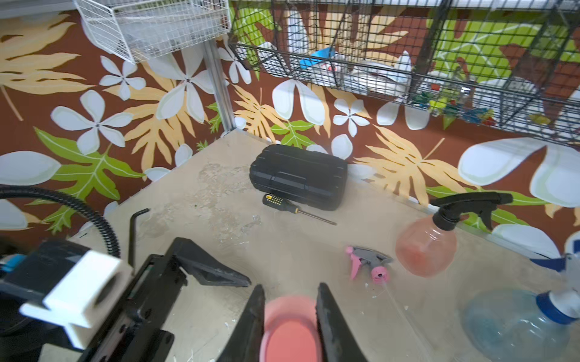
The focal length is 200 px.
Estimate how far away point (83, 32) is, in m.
0.431
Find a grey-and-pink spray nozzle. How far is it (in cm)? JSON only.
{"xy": [363, 255], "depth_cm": 41.7}
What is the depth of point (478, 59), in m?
0.324
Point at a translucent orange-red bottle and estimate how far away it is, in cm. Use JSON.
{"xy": [426, 248], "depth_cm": 35.5}
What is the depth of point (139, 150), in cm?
60.7
